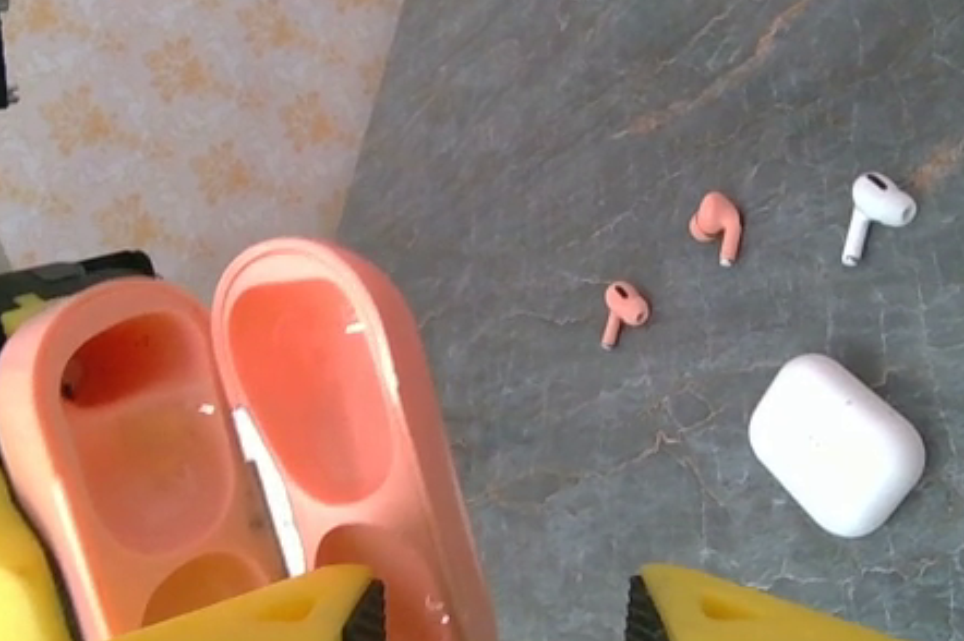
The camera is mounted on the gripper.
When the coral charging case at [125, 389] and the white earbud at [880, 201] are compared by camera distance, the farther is the white earbud.
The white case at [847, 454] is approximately 5.6 cm in width.
